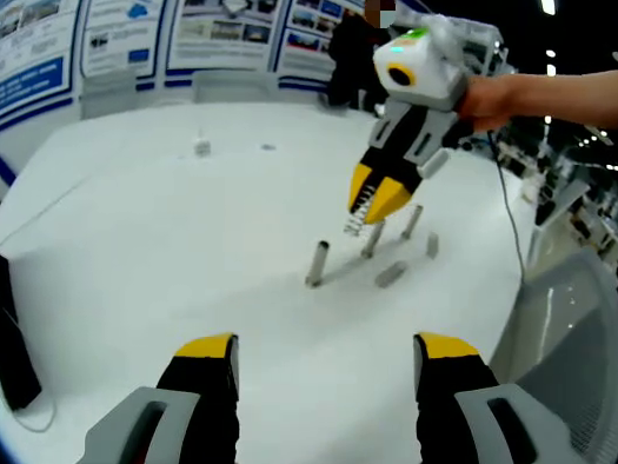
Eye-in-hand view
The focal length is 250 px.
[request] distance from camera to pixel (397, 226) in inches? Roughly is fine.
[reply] 16
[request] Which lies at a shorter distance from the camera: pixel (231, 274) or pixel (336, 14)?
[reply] pixel (231, 274)
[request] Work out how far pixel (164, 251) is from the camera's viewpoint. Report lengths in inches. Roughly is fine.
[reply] 10
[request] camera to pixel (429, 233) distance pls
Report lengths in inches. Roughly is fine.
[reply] 16
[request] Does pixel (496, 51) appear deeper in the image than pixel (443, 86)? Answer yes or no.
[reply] yes
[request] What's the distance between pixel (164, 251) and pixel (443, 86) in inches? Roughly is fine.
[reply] 13
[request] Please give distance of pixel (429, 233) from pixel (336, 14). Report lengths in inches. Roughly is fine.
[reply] 105
